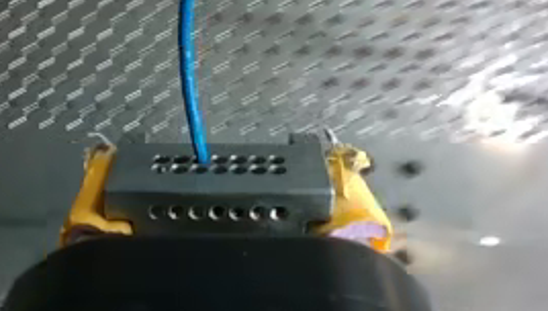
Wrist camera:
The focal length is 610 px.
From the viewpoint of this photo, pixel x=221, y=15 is 42.4 centimeters away.
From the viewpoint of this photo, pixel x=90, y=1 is 42.2 centimeters away.
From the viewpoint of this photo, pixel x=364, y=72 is 42.8 centimeters away.
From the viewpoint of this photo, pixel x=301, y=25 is 42.5 centimeters away.
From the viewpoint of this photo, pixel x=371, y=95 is 43.1 centimeters away.
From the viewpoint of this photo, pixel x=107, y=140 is 43.6 centimeters away.
